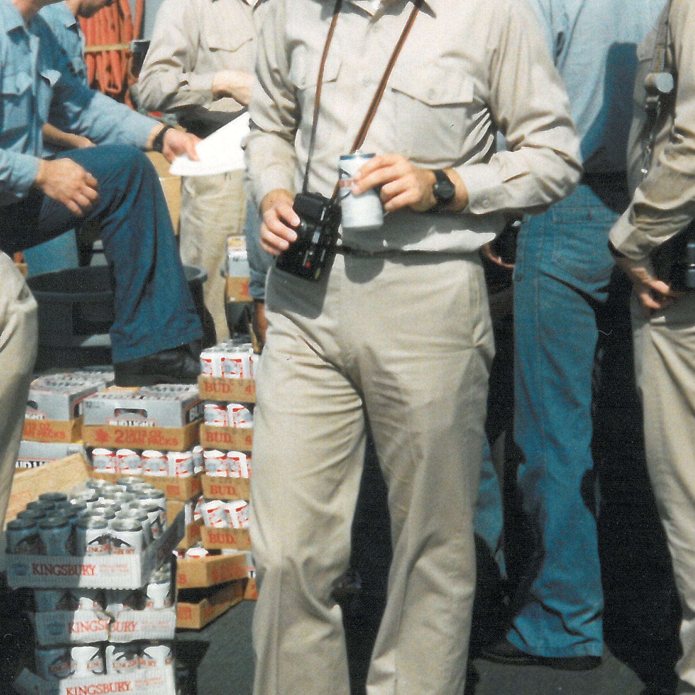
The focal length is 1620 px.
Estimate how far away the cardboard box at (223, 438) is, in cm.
550.4
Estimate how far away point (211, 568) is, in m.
5.312
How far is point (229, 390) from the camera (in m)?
5.480
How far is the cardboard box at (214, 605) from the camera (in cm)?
539.5
